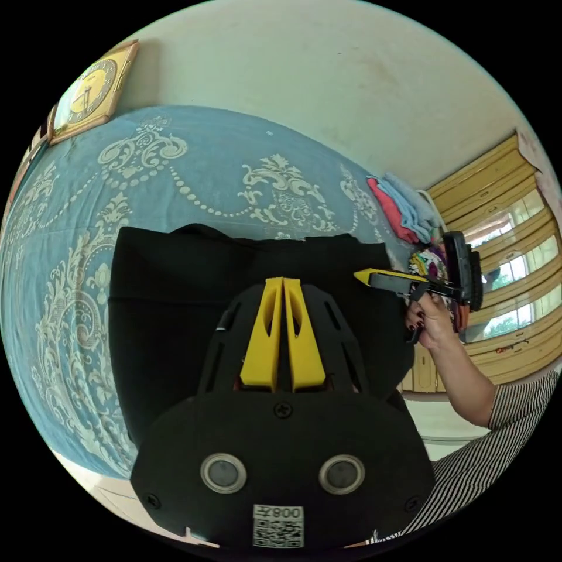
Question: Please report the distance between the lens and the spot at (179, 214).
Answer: Roughly 24.8 centimetres.

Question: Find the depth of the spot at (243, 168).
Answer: Roughly 34.7 centimetres.

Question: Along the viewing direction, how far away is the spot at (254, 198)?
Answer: Roughly 33.9 centimetres.

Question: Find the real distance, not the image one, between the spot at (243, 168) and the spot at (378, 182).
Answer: Roughly 77.7 centimetres.

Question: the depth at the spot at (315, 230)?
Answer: Roughly 40.6 centimetres.

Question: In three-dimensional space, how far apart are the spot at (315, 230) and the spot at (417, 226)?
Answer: Roughly 63.8 centimetres.

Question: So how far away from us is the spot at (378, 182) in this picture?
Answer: Roughly 71.1 centimetres.

